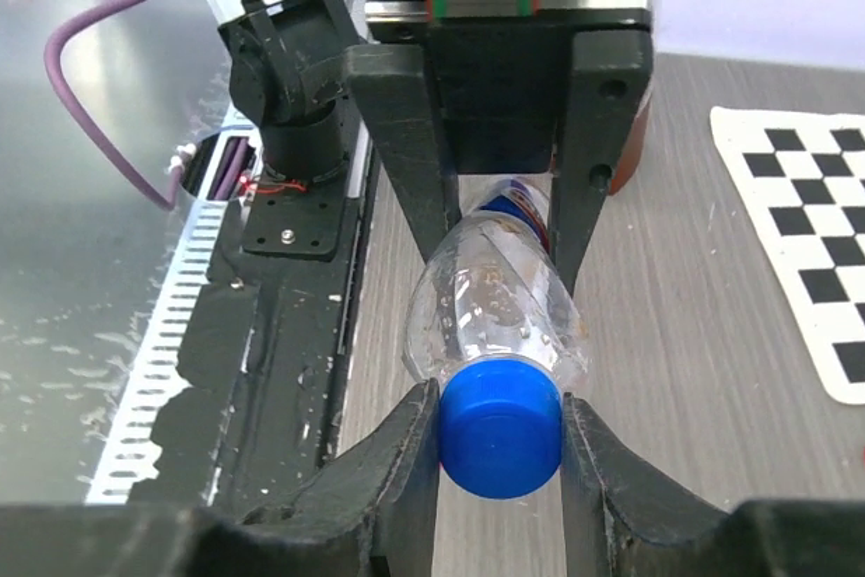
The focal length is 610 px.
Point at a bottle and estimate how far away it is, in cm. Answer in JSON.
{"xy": [496, 335], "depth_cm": 15.8}
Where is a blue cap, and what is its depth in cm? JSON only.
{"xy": [500, 399], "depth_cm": 13.3}
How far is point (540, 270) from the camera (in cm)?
18.2
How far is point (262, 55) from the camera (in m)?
0.381
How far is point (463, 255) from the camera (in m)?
0.181
